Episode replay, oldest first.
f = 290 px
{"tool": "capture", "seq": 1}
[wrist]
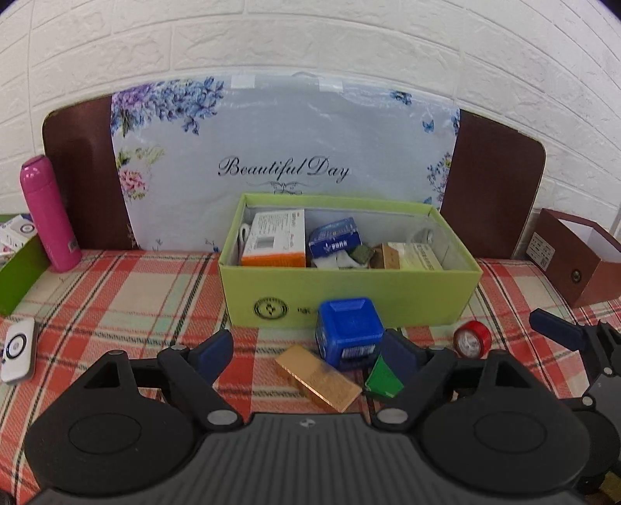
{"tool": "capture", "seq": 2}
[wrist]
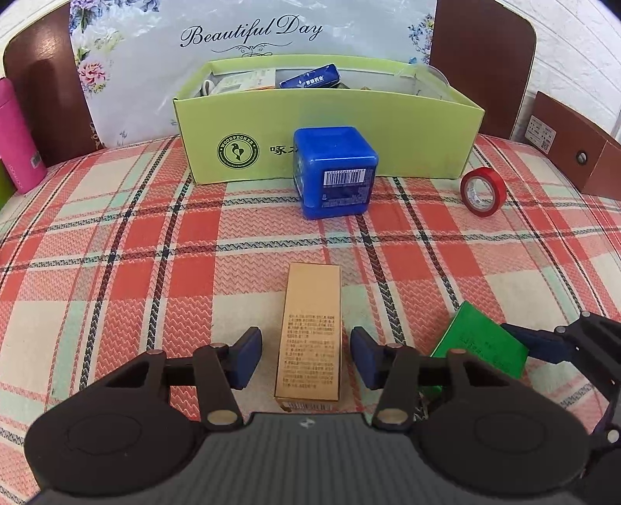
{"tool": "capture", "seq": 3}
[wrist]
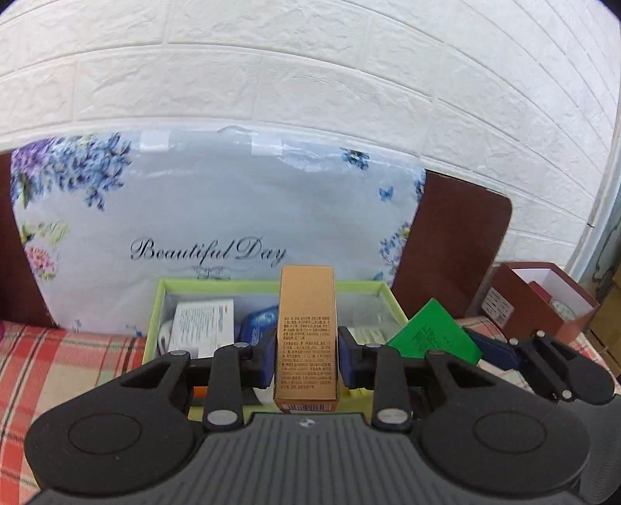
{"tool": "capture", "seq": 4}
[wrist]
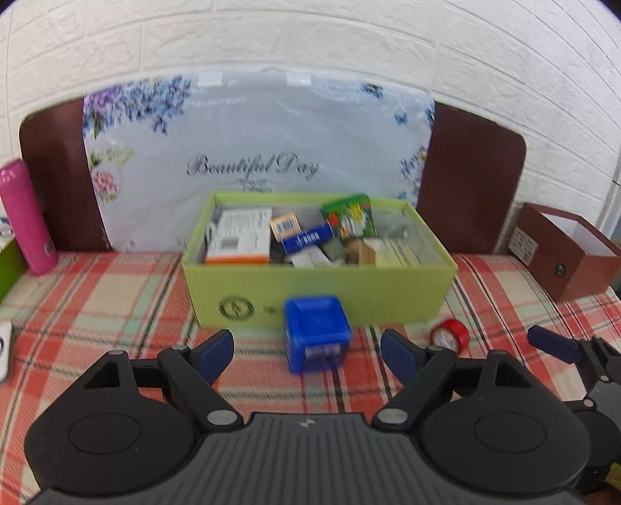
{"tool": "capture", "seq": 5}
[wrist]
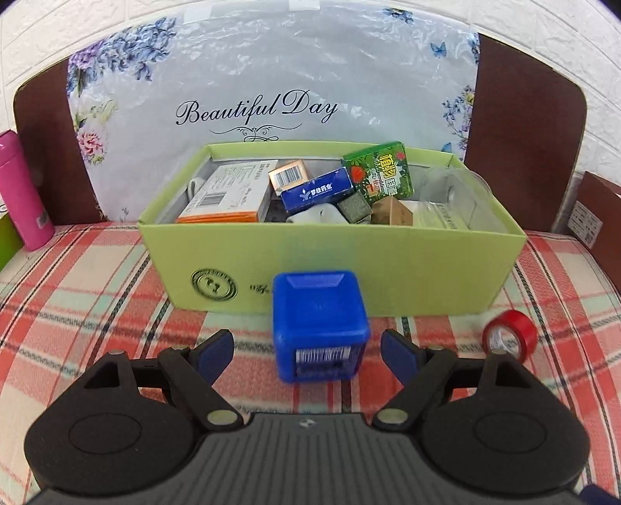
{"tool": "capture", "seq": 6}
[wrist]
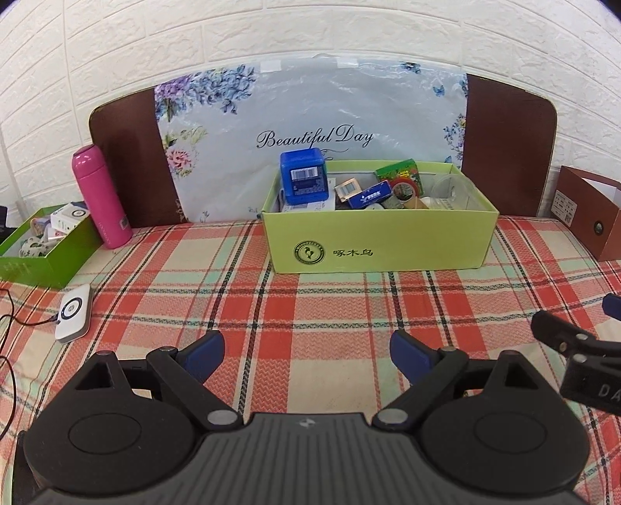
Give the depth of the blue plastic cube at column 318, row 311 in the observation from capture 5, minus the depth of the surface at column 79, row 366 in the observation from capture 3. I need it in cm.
-9.8 cm
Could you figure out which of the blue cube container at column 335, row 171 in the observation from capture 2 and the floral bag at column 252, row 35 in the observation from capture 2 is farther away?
The floral bag
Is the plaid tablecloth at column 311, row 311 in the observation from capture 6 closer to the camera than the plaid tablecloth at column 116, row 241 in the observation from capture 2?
No
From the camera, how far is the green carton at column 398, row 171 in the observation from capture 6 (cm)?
Around 40.2 cm
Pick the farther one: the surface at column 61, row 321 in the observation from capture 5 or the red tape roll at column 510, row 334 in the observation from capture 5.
The surface at column 61, row 321 in the observation from capture 5
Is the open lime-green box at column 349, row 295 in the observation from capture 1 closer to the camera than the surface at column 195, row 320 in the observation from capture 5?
No
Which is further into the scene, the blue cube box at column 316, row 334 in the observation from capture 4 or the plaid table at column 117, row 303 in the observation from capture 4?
The plaid table
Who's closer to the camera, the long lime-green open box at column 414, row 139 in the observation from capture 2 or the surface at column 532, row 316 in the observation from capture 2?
The surface at column 532, row 316 in the observation from capture 2
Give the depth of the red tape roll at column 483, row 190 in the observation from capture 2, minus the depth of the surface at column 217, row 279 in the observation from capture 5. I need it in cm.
3.5 cm
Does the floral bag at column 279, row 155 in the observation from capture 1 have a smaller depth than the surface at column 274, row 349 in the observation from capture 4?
No
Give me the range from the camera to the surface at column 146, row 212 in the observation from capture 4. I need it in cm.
Around 37.2 cm
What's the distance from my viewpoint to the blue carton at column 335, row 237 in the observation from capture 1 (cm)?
Around 31.4 cm
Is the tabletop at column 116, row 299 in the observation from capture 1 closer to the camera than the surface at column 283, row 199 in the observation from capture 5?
No
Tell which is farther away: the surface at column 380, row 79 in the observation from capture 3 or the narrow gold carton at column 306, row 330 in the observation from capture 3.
The surface at column 380, row 79 in the observation from capture 3
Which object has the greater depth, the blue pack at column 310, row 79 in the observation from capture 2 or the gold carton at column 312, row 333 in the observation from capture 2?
The blue pack
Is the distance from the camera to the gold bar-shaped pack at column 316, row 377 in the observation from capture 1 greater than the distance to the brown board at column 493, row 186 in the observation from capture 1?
No
